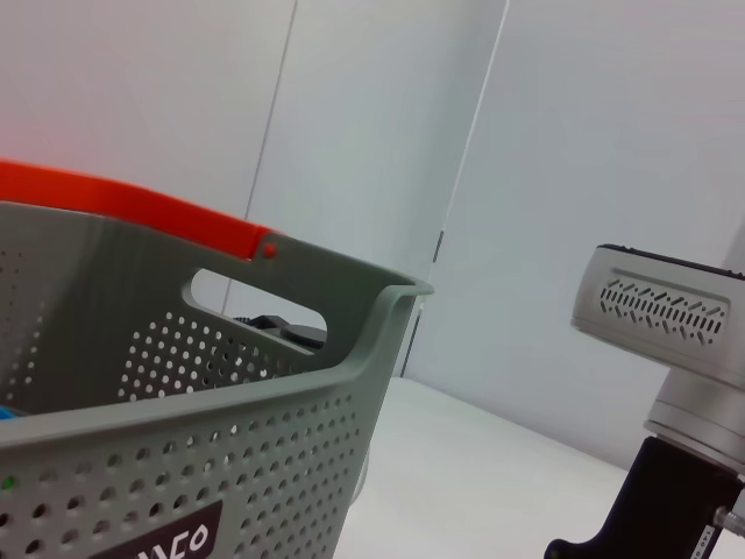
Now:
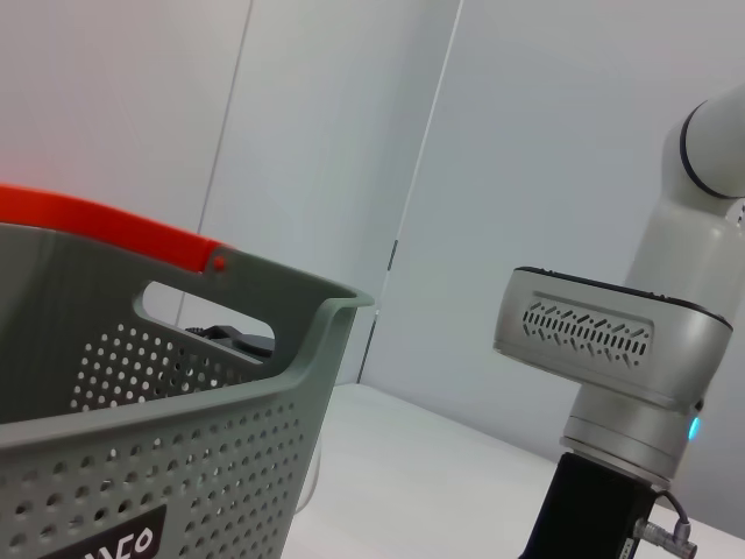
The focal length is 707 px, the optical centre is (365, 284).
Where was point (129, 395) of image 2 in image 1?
[177, 385]
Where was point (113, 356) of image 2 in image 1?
[161, 345]
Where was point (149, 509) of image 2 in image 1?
[205, 505]
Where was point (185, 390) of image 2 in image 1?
[234, 381]
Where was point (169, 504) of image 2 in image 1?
[225, 500]
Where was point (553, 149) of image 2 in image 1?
[609, 136]
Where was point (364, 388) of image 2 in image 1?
[409, 382]
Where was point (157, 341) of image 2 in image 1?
[206, 330]
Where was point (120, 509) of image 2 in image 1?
[175, 505]
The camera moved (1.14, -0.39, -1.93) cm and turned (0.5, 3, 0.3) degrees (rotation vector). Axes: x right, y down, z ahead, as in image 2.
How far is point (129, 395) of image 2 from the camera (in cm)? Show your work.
In image 1: (177, 385)
Lens distortion: small
With the camera's turn undone = (177, 385) rotated by (-0.5, -3, -0.3) degrees = (137, 394)
Disparity in x = 137 - 129 = 8 px, too small to triangulate
Depth by eye ~ 47.5 cm
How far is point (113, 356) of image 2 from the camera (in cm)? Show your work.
In image 1: (161, 345)
Lens distortion: small
With the camera's turn undone = (161, 345) rotated by (-0.5, -3, -0.3) degrees = (120, 353)
Disparity in x = 120 - 113 = 7 px, too small to triangulate
Depth by eye ~ 48.0 cm
